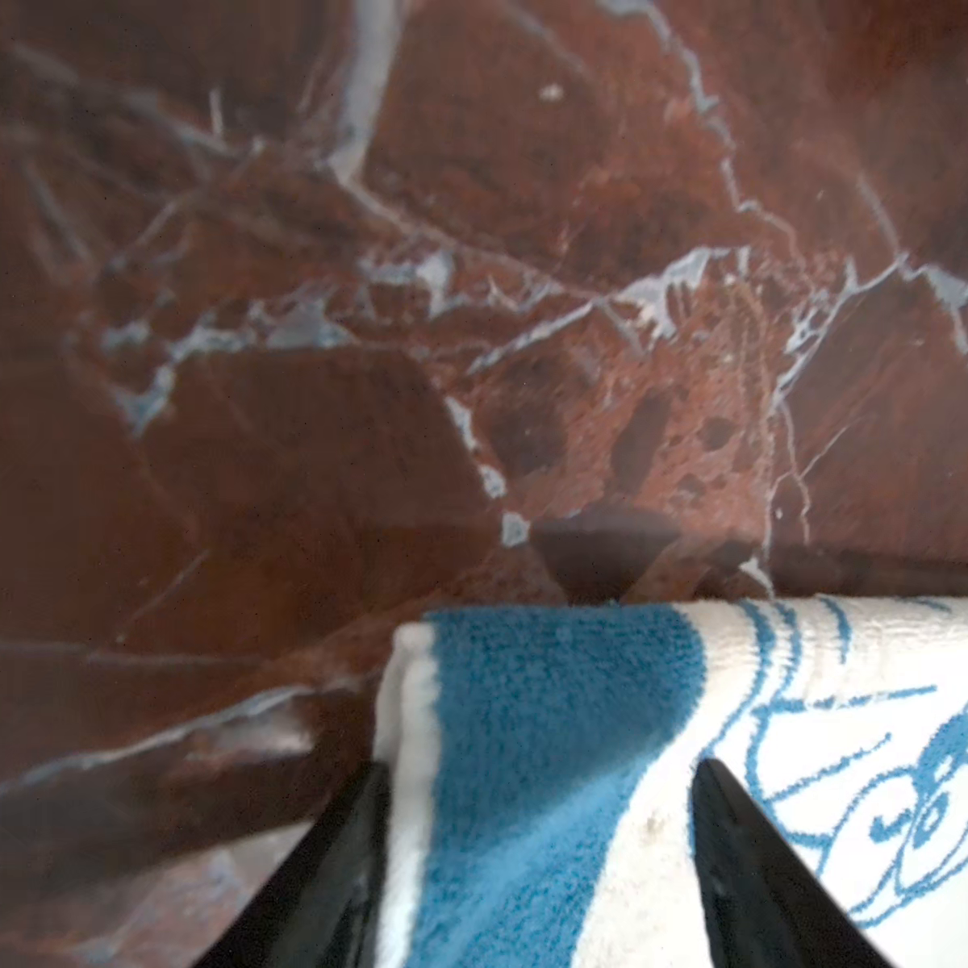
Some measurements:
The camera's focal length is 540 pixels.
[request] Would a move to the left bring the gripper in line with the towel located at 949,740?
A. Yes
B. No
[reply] B
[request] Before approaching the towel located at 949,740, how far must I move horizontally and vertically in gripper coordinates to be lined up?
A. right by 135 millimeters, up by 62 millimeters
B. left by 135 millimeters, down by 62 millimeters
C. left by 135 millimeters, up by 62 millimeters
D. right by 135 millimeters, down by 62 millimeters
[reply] D
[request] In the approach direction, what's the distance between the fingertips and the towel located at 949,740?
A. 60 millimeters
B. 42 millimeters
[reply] A
